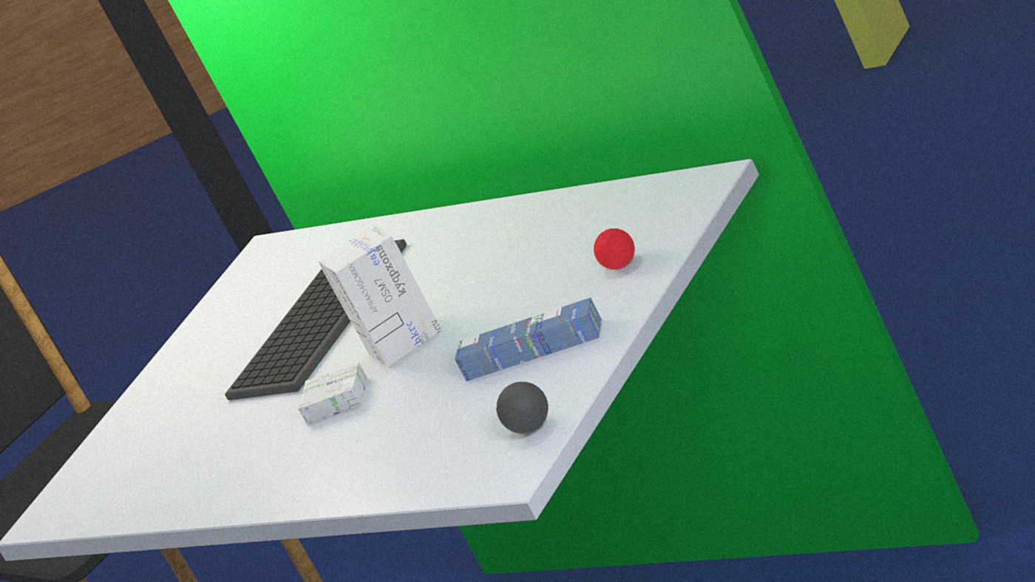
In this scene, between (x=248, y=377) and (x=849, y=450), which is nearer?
(x=248, y=377)

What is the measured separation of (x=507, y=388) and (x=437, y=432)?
0.554 ft

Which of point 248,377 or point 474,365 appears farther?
point 248,377

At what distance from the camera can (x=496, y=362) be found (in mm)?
3953

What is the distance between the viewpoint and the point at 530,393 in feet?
12.304

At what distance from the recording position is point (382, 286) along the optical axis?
4076 millimetres

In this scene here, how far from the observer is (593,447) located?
480.6 cm

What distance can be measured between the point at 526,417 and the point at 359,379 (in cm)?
40.4

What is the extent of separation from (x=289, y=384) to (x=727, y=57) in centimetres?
77.1

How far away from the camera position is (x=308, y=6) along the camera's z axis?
4.490m

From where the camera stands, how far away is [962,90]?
5860 millimetres

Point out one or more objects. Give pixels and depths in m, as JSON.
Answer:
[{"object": "ball", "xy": [522, 407], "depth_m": 3.742}, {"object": "keyboard", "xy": [296, 343], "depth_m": 4.265}]

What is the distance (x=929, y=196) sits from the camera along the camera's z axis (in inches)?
218.72

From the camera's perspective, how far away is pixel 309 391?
13.409ft

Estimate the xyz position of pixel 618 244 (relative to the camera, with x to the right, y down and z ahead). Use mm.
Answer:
(136, -63, 4022)

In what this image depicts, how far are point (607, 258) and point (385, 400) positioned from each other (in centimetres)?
35.7

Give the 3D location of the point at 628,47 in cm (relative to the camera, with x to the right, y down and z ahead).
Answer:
(15.9, -35.0, 427.3)

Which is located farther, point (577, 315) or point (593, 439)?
point (593, 439)
